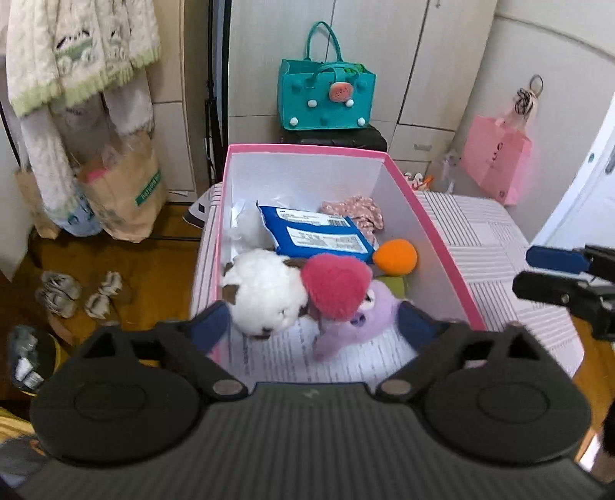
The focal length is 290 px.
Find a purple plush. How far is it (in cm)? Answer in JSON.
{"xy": [374, 316], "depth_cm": 26.2}
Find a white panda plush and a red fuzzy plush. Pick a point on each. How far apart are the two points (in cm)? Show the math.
White panda plush: at (263, 292), depth ≈ 22.9 cm
Red fuzzy plush: at (336, 282), depth ≈ 23.9 cm
Difference across the image ≈ 6.0 cm
Depth difference = 23.9 − 22.9 = 1.0 cm
Straight-line distance = √(difference across the image² + depth difference²) = √(6.0² + 1.0²) = 6.1 cm
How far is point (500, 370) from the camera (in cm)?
5.6
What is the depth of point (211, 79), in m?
0.992
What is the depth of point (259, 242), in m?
0.322
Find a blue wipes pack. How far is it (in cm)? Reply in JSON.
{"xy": [300, 233], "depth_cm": 29.2}
